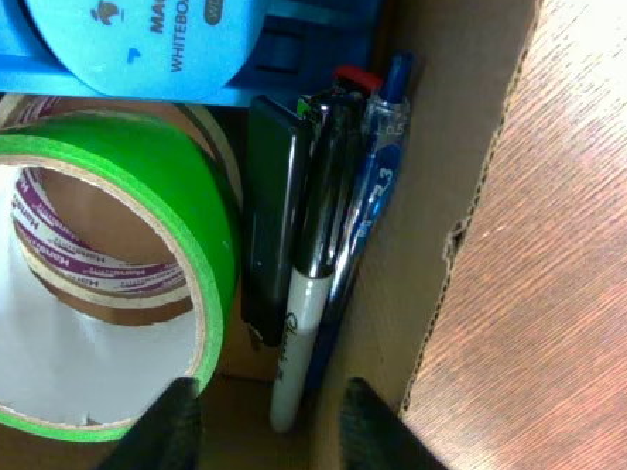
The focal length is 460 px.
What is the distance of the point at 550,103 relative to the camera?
0.17 meters

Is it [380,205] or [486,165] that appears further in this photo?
[380,205]

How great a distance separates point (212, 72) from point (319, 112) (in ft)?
0.09

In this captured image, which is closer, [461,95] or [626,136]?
[461,95]

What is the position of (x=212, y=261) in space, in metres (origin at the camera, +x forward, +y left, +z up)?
(0.112, 0.025, -0.007)

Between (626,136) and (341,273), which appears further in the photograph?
(626,136)

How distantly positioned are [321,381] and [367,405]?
0.291 feet

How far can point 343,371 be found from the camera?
13.5 centimetres

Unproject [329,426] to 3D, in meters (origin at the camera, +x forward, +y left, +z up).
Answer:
(0.140, -0.005, -0.059)

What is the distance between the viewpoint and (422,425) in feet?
0.75

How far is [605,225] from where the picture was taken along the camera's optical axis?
0.612 ft

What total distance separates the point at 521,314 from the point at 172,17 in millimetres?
178

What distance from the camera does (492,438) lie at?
9.10 inches

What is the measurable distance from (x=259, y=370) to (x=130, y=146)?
136mm

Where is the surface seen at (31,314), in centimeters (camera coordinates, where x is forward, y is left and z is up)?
(15.1, 9.8, -2.7)

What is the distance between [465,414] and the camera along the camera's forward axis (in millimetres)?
225

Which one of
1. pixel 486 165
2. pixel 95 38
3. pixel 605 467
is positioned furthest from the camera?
pixel 605 467

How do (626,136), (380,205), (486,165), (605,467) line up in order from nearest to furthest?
(486,165)
(380,205)
(626,136)
(605,467)

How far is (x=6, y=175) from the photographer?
14.0 centimetres

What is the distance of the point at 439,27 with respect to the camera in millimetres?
103

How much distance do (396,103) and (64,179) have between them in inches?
5.13

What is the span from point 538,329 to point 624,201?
0.204 feet

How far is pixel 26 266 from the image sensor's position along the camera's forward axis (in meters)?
0.16
